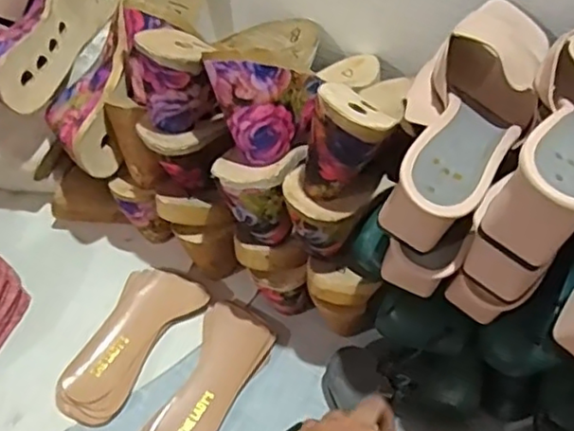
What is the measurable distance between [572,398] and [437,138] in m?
0.224

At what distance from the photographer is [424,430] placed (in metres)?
0.585

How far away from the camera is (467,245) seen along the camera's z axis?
0.447 metres

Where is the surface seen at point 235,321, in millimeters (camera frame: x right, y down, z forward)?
(-51, 105, 627)

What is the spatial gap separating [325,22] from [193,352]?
1.187 feet

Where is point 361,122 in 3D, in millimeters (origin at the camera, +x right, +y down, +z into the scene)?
(50, -62, 422)

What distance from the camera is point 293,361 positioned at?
620mm

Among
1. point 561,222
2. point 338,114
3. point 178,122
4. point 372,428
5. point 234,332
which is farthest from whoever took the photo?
point 234,332

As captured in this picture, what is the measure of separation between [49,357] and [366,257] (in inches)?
12.51

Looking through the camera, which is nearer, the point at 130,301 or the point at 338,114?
the point at 338,114

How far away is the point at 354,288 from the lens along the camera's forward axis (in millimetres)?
530

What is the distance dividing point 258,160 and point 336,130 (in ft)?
0.336

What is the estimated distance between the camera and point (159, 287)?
0.633 m

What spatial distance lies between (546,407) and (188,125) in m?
0.374

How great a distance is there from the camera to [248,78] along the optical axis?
466mm

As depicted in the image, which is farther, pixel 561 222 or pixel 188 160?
pixel 188 160

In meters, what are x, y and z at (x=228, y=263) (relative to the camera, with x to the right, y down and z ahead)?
(-0.061, 0.051, 0.664)

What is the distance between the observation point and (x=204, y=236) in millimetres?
599

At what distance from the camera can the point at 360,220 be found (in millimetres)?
531

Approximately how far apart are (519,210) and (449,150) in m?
0.088

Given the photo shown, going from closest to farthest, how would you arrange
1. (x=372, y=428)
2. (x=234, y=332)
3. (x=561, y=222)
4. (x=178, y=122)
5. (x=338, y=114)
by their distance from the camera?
(x=561, y=222) → (x=338, y=114) → (x=372, y=428) → (x=178, y=122) → (x=234, y=332)

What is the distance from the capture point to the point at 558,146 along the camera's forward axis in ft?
1.186

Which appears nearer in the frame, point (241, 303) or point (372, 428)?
point (372, 428)
